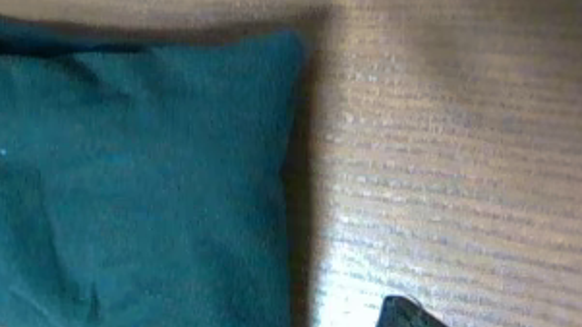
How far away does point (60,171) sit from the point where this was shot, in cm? It's 20.8 cm away.
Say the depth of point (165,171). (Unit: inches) 7.8 in or so.
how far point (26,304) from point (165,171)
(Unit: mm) My estimate is 83 mm.
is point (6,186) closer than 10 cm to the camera nope
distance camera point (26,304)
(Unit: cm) Around 22.6 cm.
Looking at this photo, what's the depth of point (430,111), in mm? Depth: 221 mm.
